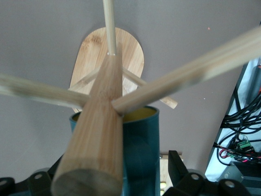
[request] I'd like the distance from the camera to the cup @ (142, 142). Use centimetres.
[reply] Its depth is about 11.1 centimeters.
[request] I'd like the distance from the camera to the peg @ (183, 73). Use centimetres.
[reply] Its depth is about 6.5 centimeters.
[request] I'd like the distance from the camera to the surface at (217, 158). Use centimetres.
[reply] Its depth is about 49.0 centimeters.
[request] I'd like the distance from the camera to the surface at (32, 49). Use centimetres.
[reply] Its depth is about 30.3 centimeters.
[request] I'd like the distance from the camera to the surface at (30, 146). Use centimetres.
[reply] Its depth is about 41.4 centimeters.
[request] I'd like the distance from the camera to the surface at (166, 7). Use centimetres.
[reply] Its depth is about 28.4 centimeters.
